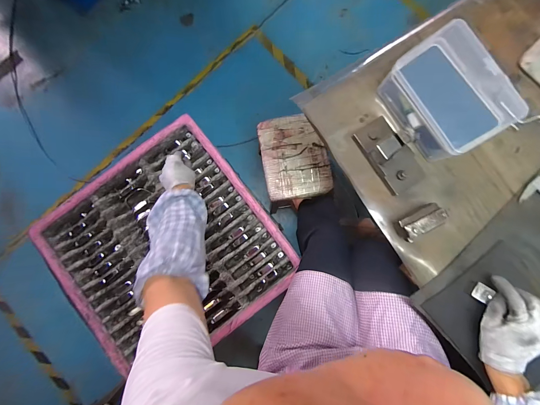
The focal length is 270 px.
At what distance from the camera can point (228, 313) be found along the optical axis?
74.8cm

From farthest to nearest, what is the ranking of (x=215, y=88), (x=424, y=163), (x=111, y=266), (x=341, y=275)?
(x=215, y=88), (x=111, y=266), (x=341, y=275), (x=424, y=163)

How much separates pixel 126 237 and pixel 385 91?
72.7cm

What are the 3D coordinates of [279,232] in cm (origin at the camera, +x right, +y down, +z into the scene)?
(2.5, 8.2, 72.7)

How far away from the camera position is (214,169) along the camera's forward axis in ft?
2.615

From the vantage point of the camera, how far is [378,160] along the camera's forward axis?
1.491 ft

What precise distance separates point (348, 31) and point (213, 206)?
1.186m

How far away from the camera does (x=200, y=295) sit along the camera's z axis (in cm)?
46.2

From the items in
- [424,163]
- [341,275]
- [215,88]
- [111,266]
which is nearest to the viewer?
[424,163]

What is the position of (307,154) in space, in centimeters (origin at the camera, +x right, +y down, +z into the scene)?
(12.8, -16.1, 90.6)

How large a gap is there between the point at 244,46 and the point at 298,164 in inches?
32.21

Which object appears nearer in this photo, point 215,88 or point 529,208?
point 529,208

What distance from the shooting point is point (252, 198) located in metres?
0.733

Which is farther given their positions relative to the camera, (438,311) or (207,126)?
(207,126)

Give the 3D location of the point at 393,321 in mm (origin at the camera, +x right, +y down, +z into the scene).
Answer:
(246, 237, 533)

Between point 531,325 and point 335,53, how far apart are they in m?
1.341

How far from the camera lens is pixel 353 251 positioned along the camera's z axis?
2.099ft

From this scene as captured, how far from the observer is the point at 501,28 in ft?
1.692

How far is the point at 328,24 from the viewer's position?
1382mm

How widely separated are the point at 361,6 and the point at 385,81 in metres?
1.201

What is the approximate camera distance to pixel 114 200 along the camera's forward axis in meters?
0.772

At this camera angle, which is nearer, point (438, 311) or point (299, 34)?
point (438, 311)

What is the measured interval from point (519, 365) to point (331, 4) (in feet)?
5.302
